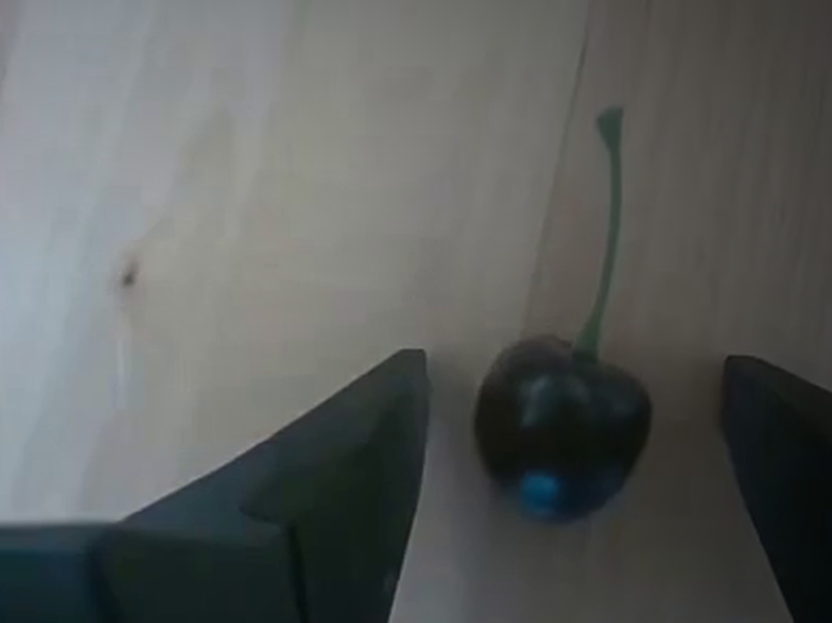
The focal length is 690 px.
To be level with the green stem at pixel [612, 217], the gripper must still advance 1 centimetre.
